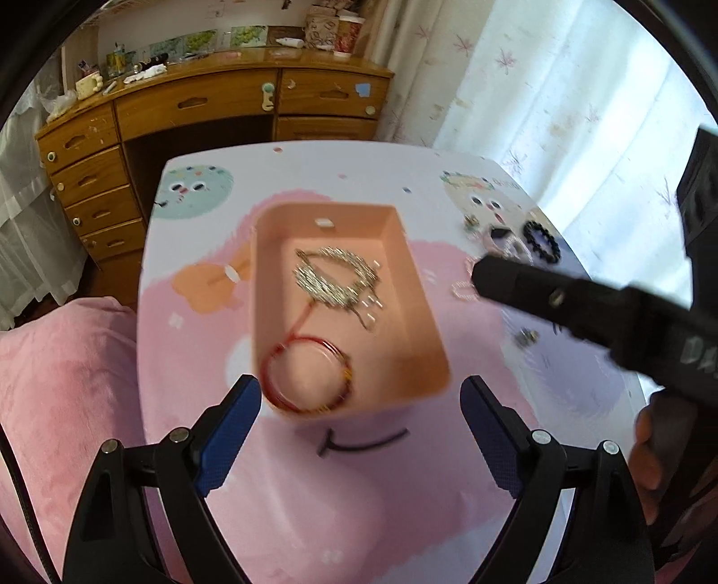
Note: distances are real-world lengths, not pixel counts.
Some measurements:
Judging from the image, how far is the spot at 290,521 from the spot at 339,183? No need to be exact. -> 361 millimeters.
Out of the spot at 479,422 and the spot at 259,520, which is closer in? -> The spot at 479,422.
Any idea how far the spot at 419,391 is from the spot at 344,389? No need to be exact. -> 59 millimeters.
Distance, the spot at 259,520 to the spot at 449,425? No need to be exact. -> 165 millimeters.
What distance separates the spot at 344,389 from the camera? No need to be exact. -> 201 millimeters.
